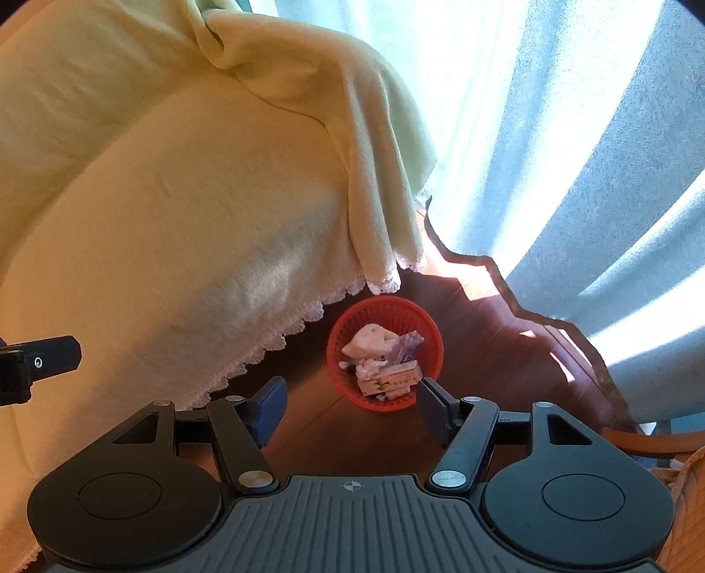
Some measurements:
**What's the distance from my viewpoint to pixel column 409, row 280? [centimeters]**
57.8

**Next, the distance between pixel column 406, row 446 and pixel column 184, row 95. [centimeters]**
64.1

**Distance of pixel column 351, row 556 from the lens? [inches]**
1.5

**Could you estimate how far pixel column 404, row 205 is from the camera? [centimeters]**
37.5

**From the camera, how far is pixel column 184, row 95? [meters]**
0.388

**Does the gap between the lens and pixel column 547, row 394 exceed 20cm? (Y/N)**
Y

